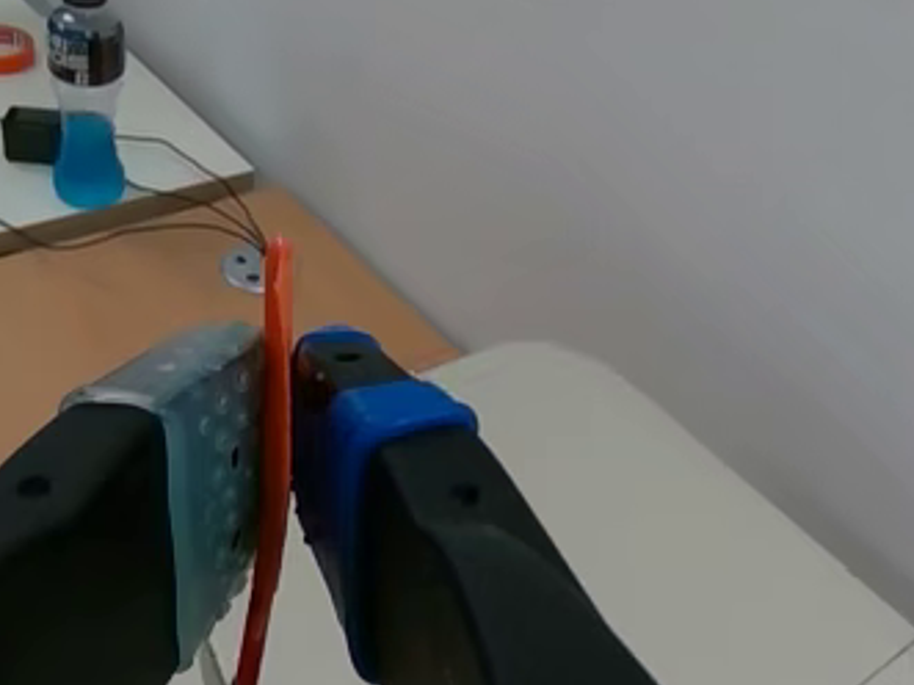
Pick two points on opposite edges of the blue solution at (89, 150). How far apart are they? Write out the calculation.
Real size ≈ 9.1 cm
Endpoints: (89, 114), (89, 208)
Apparent size = 208 - 114 = 94 px
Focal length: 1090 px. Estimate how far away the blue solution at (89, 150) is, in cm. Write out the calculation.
Distance from the camera = focal length * real size / apparent size = 1090 * 9.1 / 94 = 105.5 cm
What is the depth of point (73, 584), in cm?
8.5
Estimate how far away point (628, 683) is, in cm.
6.8
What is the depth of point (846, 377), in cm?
68.0
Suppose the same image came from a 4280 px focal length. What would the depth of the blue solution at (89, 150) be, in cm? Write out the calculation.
Distance from the camera = focal length * real size / apparent size = 4280 * 9.1 / 94 = 414.3 cm
